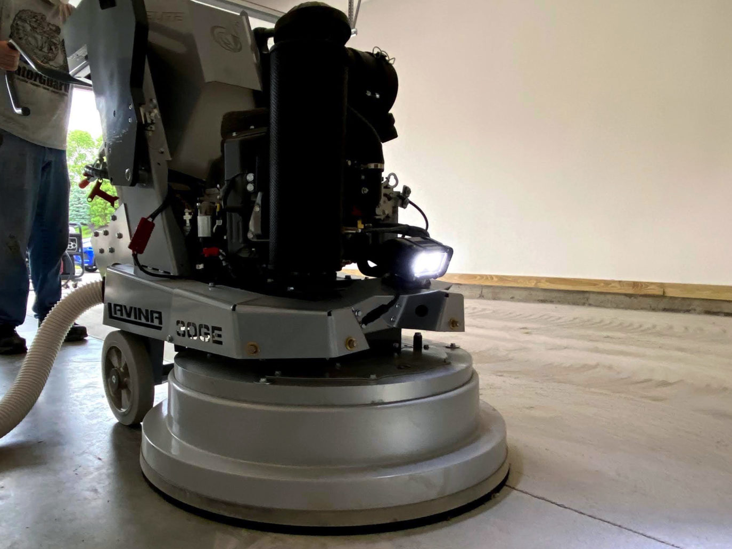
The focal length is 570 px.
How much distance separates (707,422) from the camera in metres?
1.54

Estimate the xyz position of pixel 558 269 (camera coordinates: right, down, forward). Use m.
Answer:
(1.47, -0.01, 4.63)

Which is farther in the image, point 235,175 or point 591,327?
point 591,327

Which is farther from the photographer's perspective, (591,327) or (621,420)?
(591,327)

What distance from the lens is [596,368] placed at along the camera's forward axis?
2.17 m

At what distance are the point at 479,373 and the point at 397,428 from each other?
1220 millimetres

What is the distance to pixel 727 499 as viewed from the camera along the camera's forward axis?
3.52ft

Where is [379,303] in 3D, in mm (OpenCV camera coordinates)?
(20, 60, 1061)

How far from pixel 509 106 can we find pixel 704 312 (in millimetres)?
2177

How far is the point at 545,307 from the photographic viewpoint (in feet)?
13.9

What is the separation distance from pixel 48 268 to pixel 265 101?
1573 mm

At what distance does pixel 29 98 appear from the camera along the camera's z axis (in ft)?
6.97

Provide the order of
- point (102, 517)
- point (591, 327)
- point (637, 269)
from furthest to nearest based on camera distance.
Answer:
point (637, 269) > point (591, 327) > point (102, 517)

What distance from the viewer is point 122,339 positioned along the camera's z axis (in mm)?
1350

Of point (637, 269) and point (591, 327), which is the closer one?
point (591, 327)

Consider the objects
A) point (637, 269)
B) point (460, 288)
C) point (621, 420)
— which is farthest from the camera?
point (460, 288)

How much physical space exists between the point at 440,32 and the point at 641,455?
16.0 feet

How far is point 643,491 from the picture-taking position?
109cm

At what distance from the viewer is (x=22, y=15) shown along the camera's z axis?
2095 mm

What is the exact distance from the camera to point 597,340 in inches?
110

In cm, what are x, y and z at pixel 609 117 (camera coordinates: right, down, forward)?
(170, -108, 438)

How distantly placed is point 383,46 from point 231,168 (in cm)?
529

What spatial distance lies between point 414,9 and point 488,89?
123 cm
